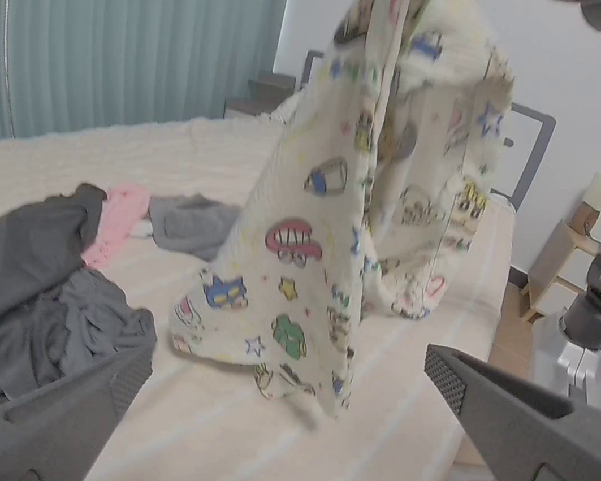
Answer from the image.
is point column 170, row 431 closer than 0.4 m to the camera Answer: Yes
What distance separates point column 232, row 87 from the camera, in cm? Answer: 178.7 cm
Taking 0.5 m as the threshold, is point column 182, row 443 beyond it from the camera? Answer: No
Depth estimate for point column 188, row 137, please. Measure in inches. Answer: 43.0 in
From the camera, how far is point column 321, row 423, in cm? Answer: 32.6 cm
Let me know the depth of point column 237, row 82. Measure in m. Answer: 1.803 m
